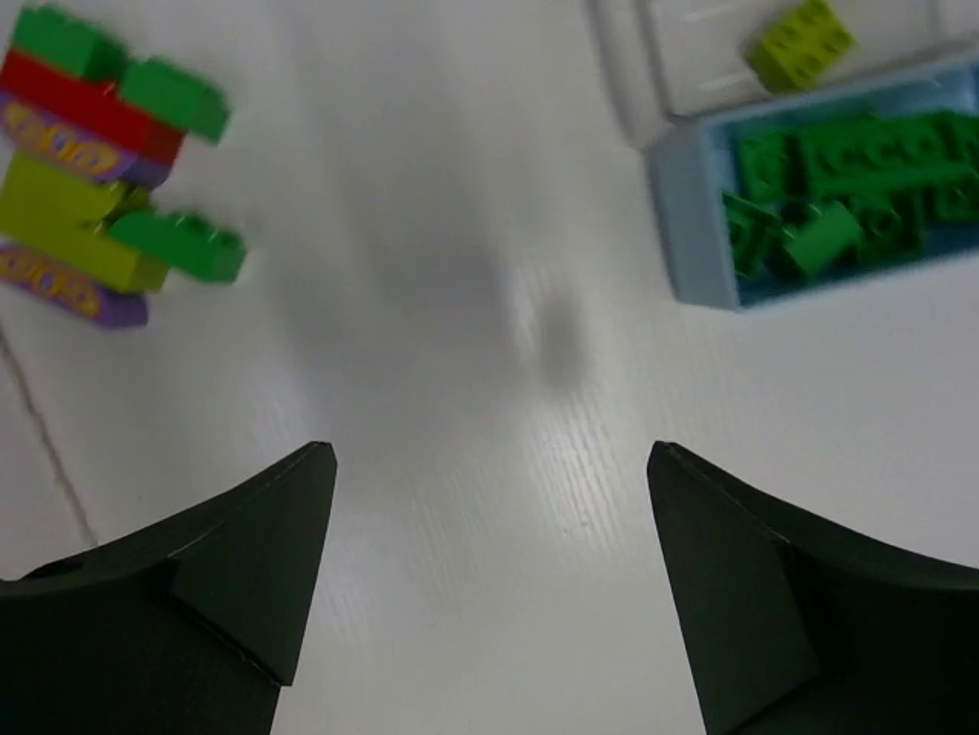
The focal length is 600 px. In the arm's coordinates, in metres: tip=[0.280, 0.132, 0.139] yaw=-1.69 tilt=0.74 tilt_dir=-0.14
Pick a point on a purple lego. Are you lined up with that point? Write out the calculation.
Purple lego: pixel (32, 271)
Going straight down, the gripper lands at: (485, 382)
Offset right in the image ≈ -0.201 m
Offset up in the image ≈ 0.055 m
Image right, in the arm's axes = (cos(yaw), sin(yaw)) = (cos(-1.69), sin(-1.69)) = (-0.119, -0.993)
Image up, in the arm's axes = (-sin(yaw), cos(yaw)) = (0.993, -0.119)
Move = offset right * image right + offset up * image up = -0.201 * (-0.119, -0.993) + 0.055 * (0.993, -0.119) = (0.079, 0.193) m
Target = tip + move = (0.280, 0.132) + (0.079, 0.193) = (0.359, 0.325) m
Distance to move = sqrt(0.079^2 + 0.193^2) = 0.209 m
Lined up (within 0.02 m)? 0.209 >= 0.02, so no
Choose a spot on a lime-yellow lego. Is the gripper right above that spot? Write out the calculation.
Lime-yellow lego: pixel (806, 39)
Going straight down, the gripper lands at: (485, 382)
Offset right in the image ≈ 0.144 m
Offset up in the image ≈ 0.157 m
Image right, in the arm's axes = (cos(yaw), sin(yaw)) = (cos(-1.69), sin(-1.69)) = (-0.119, -0.993)
Image up, in the arm's axes = (-sin(yaw), cos(yaw)) = (0.993, -0.119)
Move = offset right * image right + offset up * image up = 0.144 * (-0.119, -0.993) + 0.157 * (0.993, -0.119) = (0.139, -0.162) m
Target = tip + move = (0.280, 0.132) + (0.139, -0.162) = (0.419, -0.030) m
Distance to move = sqrt(0.139^2 + (-0.162)^2) = 0.213 m
Lined up (within 0.02 m)? 0.213 >= 0.02, so no
